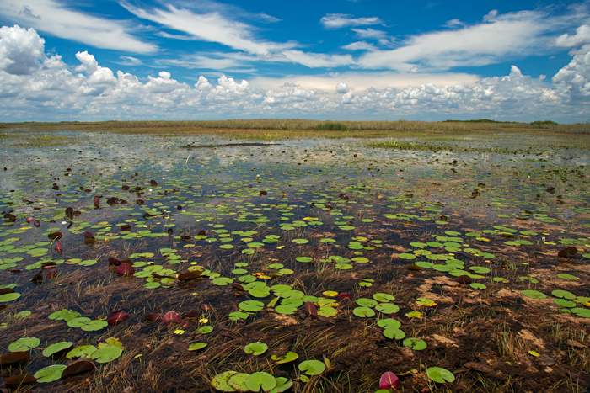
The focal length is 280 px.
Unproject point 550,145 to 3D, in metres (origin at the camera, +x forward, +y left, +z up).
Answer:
(19.17, -17.66, 3.55)

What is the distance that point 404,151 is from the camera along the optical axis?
15.1 meters

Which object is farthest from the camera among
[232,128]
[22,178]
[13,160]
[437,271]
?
[232,128]

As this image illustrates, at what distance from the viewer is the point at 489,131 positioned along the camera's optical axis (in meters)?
42.9

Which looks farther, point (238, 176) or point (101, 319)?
point (238, 176)

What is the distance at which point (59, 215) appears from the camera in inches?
174

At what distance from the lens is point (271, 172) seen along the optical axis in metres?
8.68

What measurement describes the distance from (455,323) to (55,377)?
2542 mm

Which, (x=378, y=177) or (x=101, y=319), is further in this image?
(x=378, y=177)

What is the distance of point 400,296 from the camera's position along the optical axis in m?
2.38

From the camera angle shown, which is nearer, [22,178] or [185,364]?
[185,364]

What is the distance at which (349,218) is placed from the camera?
4.46 metres

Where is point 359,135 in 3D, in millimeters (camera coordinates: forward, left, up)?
(30594, -7102, 6777)

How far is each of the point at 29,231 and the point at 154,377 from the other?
11.9 feet

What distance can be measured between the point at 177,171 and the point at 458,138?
26.5 metres

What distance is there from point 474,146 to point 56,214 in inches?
831

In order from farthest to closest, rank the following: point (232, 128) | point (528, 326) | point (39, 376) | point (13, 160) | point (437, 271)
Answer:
point (232, 128), point (13, 160), point (437, 271), point (528, 326), point (39, 376)

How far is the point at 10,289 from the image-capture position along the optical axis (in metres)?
2.33

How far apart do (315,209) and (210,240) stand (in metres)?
2.00

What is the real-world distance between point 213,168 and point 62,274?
6.93 metres

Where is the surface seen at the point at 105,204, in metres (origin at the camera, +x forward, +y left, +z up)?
(5.15, 3.51, -0.14)

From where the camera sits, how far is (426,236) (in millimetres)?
3725

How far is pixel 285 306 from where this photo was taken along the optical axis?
7.32 ft
